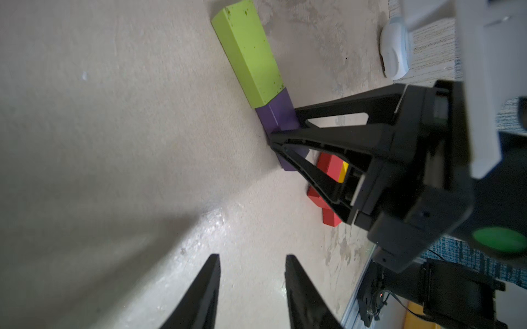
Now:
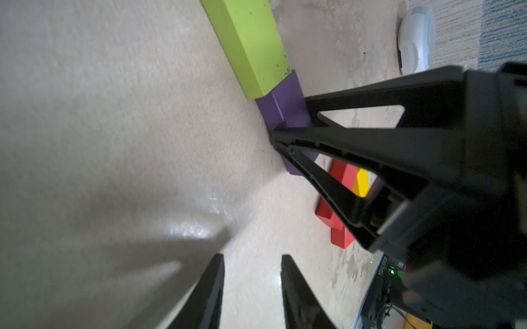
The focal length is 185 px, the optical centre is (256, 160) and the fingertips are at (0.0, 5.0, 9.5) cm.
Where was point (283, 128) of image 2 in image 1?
[278, 131]
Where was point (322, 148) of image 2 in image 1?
[307, 143]
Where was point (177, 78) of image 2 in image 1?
[194, 77]
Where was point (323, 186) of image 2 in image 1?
[311, 175]
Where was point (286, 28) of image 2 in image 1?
[276, 40]
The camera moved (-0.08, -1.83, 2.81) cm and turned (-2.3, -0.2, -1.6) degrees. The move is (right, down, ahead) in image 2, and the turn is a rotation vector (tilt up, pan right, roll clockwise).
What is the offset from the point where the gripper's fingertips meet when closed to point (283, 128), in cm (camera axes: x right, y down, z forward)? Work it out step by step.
Match in image 1: (278, 131)
Lens distortion: small
With the camera's turn undone = (278, 131) rotated by (2.3, 0.2, 1.6) degrees = (280, 124)
Parallax in y = 124 - 128 = -4 px, too small to triangulate
Depth ≈ 11.2 cm
Right of the camera ≈ 1.7 cm
Down from the camera ≈ -1.8 cm
From the fingertips = (right, down, depth) - fingertips = (1.7, -1.8, 11.2) - (0.0, 5.0, 9.5) = (1.7, -6.8, 1.7) cm
Between the fingers? no
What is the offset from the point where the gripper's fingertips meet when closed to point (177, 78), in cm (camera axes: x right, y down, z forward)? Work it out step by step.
Match in image 1: (194, 77)
Lens distortion: small
With the camera's turn undone = (194, 77) rotated by (2.3, 0.2, 1.6) degrees = (196, 66)
Parallax in x = 196 - 177 = 19 px
Pixels from centre = 196 - 256 = -60 px
Depth = (focal length · move right - pixels from centre · move ahead) / parallax = (185 · (-0.08) - (-60) · 2.81) / 19 = (-14.8 - (-168.6)) / 19 = 153.8 / 19 = 8.1 cm
Right of the camera ≈ -3.4 cm
Down from the camera ≈ -3.4 cm
From the fingertips = (right, down, depth) - fingertips = (-3.4, -3.4, 8.1) - (0.0, 5.0, 9.5) = (-3.4, -8.4, -1.4) cm
Between the fingers? no
